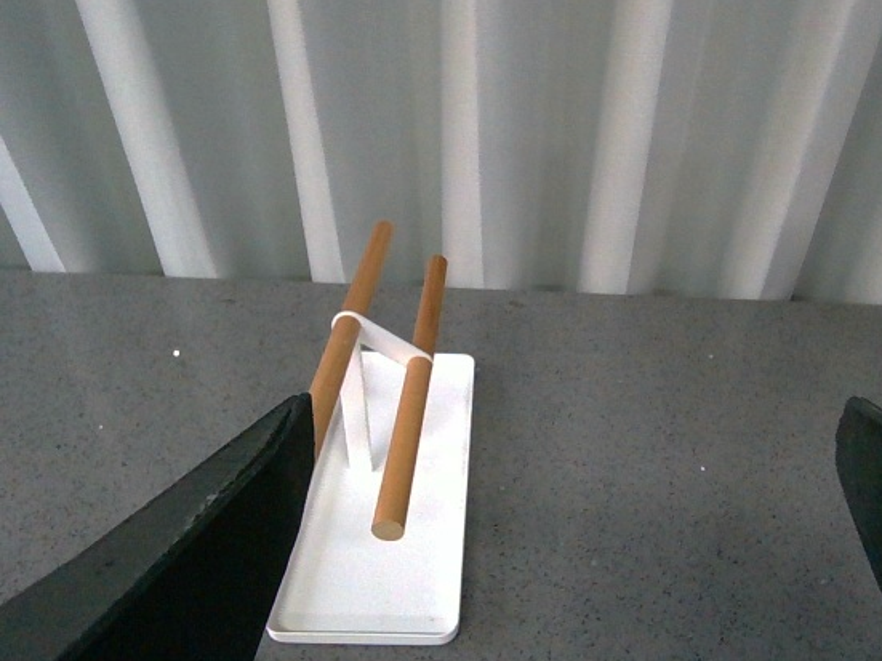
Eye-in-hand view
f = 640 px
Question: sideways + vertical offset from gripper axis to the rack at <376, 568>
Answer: left 9.2 centimetres, then down 27.6 centimetres

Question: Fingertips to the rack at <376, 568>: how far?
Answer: about 34.0 centimetres

